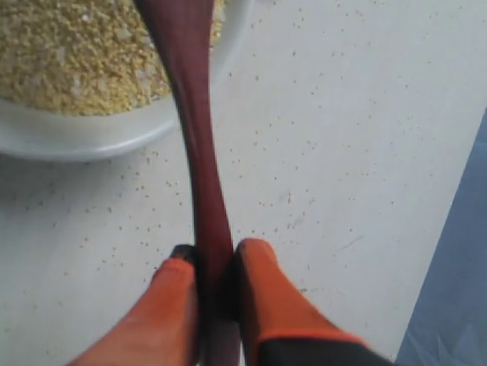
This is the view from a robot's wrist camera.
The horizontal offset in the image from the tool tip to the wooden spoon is 0.4 in to the left.
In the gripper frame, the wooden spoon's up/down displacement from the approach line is 2.9 in up.
